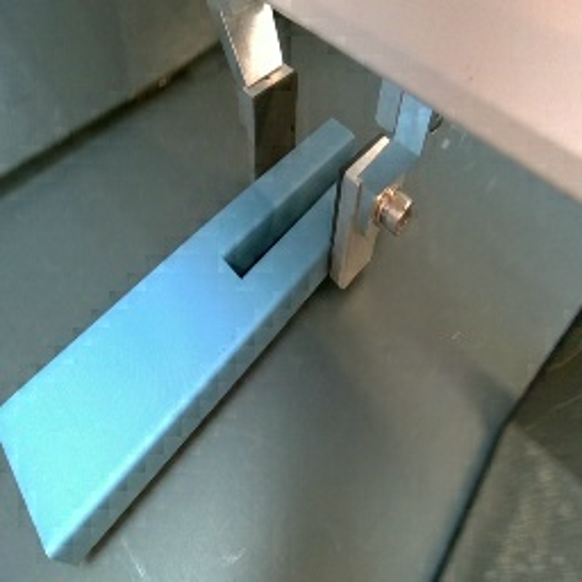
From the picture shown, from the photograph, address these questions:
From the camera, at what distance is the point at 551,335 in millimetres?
136

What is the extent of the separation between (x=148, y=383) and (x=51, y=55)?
0.464 feet

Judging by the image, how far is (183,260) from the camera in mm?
131

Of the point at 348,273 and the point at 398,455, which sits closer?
the point at 398,455

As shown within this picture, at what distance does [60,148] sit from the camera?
177 mm

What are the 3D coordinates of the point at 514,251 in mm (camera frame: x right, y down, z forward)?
(101, -14, 155)

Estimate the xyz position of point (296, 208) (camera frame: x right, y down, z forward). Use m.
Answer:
(0.005, -0.028, 0.153)

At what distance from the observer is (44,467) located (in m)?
0.099

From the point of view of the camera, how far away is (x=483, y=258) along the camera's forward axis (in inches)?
6.02

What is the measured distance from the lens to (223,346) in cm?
11.7

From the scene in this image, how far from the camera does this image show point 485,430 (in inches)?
4.72

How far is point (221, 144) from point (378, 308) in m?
0.104

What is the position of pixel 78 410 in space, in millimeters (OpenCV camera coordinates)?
(-61, 26, 105)

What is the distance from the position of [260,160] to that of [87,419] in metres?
0.099

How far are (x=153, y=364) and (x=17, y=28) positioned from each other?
0.144 meters

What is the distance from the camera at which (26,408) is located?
0.105 m

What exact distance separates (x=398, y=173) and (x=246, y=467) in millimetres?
86

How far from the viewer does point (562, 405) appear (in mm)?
107

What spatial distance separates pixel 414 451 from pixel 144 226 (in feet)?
0.427

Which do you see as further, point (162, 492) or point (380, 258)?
point (380, 258)

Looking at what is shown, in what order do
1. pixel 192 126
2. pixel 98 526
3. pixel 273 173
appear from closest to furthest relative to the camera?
pixel 98 526
pixel 273 173
pixel 192 126

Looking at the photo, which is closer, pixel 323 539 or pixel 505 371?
pixel 323 539

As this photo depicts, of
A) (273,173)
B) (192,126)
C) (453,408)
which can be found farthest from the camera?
(192,126)
